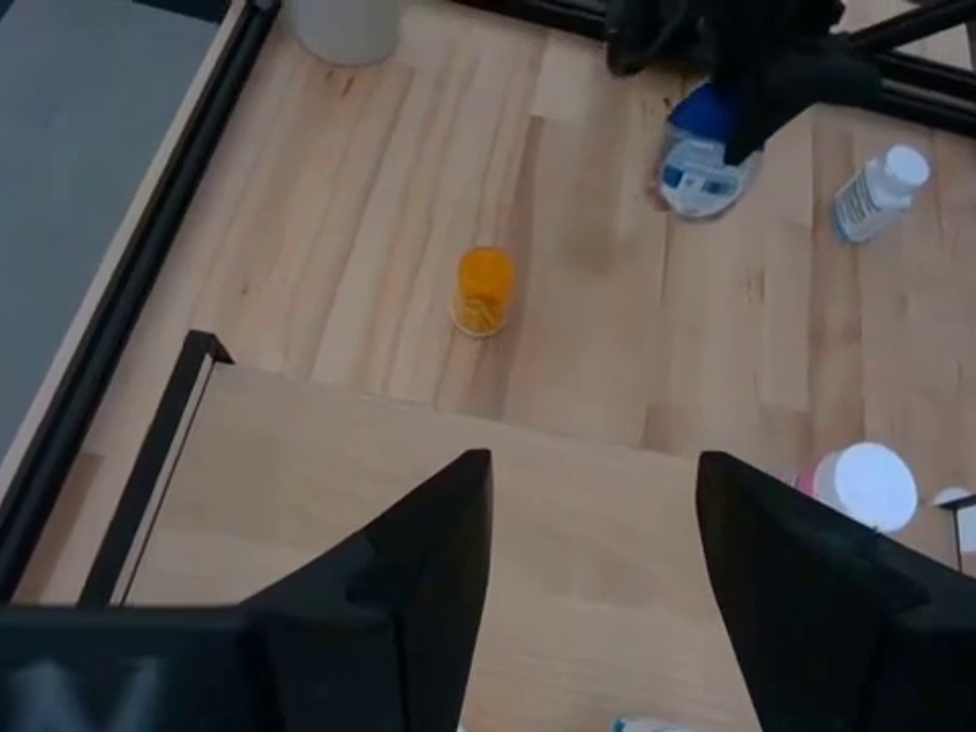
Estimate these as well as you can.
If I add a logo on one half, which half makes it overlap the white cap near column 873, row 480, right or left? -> Right
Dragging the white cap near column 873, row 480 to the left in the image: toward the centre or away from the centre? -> Toward the centre
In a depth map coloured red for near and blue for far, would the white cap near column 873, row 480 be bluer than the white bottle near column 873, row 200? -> No
